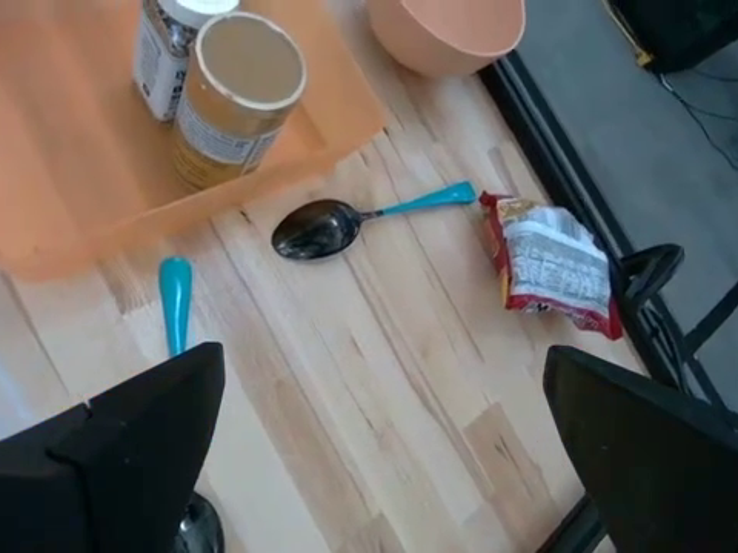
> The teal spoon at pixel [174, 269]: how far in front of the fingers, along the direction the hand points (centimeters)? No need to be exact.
roughly 21 cm
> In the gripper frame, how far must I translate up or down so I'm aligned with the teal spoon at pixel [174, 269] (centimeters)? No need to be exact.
5 cm down
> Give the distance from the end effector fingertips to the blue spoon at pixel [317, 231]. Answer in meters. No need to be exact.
roughly 0.26 m
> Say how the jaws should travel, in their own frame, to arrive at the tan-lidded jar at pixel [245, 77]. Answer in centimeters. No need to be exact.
6 cm to the left, 6 cm up and 18 cm forward
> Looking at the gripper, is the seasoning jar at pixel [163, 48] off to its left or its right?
left
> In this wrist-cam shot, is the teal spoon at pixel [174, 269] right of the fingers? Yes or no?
no
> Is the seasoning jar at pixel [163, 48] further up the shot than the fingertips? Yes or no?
yes
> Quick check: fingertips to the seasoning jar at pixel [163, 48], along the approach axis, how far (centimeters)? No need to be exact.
roughly 21 cm
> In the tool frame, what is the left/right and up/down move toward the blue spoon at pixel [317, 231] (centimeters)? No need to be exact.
3 cm to the left and 4 cm down
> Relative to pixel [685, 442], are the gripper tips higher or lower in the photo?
higher
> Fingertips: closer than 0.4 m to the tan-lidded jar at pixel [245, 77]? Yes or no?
yes
